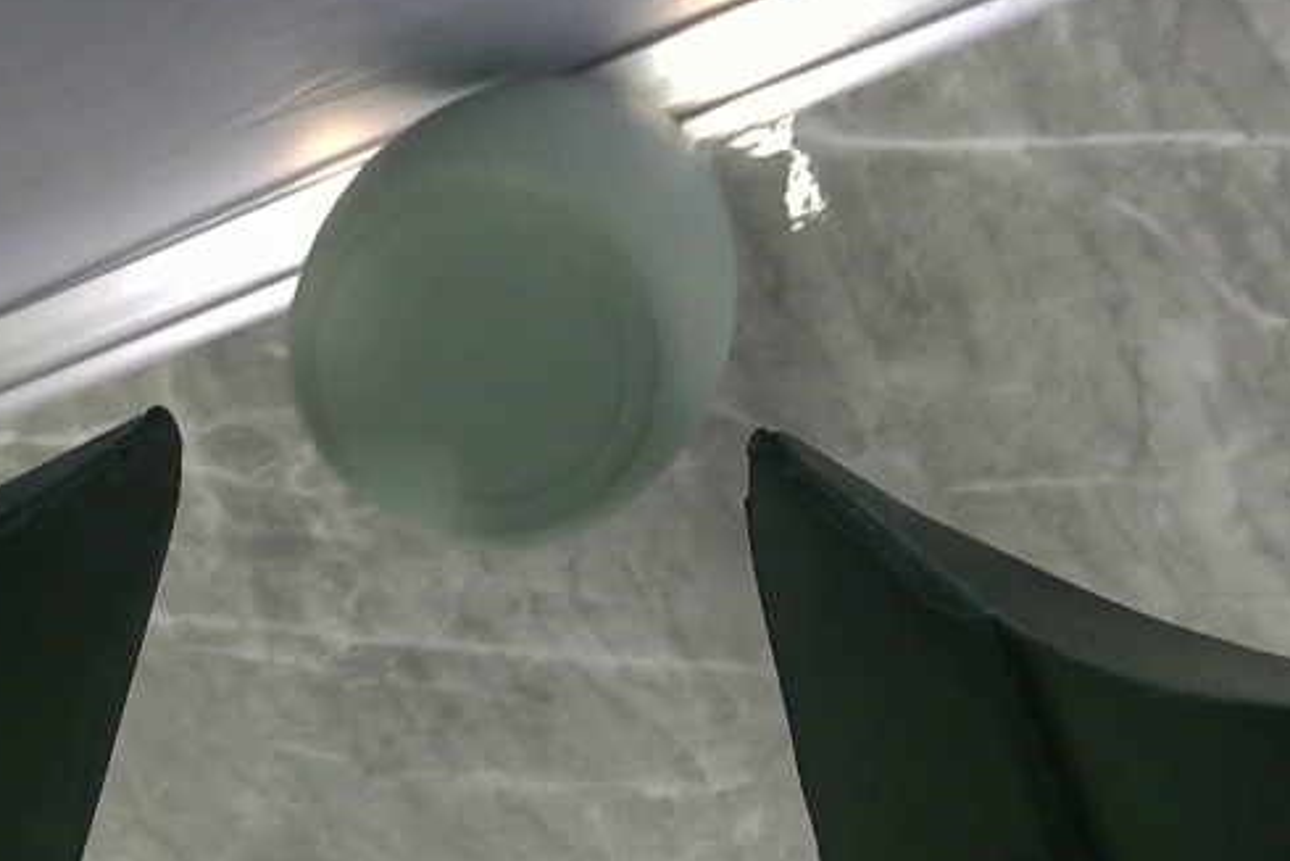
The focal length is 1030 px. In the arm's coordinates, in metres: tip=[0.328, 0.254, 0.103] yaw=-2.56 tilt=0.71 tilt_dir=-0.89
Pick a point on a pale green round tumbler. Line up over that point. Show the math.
Pale green round tumbler: pixel (514, 312)
Spot straight below the gripper: (461, 447)
Gap right in the image ≈ 0.008 m
Gap up in the image ≈ 0.022 m
Image right, in the arm's axes = (cos(yaw), sin(yaw)) = (cos(-2.56), sin(-2.56)) = (-0.836, -0.549)
Image up, in the arm's axes = (-sin(yaw), cos(yaw)) = (0.549, -0.836)
Move = gap right * image right + gap up * image up = 0.008 * (-0.836, -0.549) + 0.022 * (0.549, -0.836) = (0.005, -0.023) m
New position = tip + move = (0.328, 0.254) + (0.005, -0.023) = (0.333, 0.231) m
Length of the move = sqrt(0.005^2 + (-0.023)^2) = 0.024 m
Lined up already (within 0.02 m)? 0.024 >= 0.02, so no
